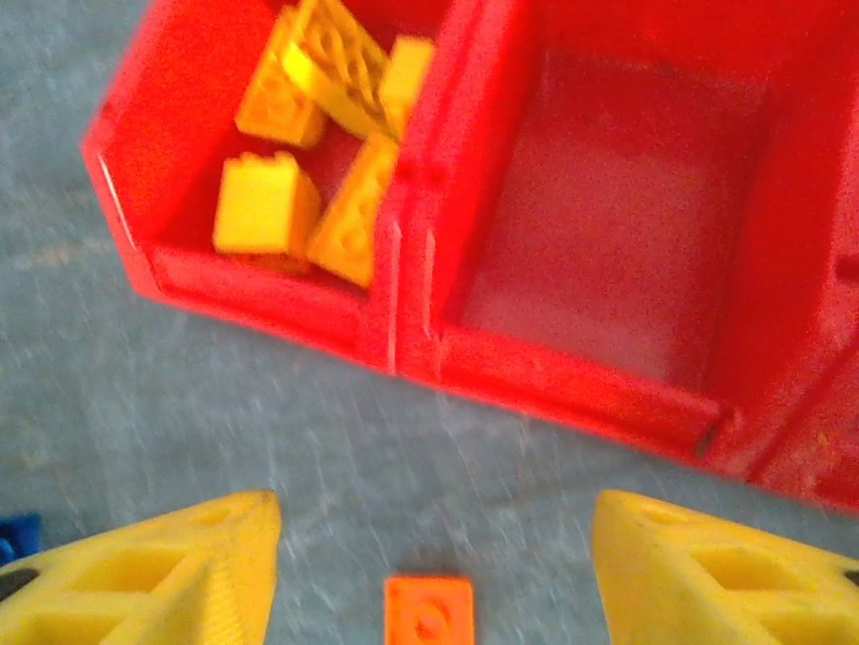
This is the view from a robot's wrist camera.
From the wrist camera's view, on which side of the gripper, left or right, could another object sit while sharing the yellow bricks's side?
left
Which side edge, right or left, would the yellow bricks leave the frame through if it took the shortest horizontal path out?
left
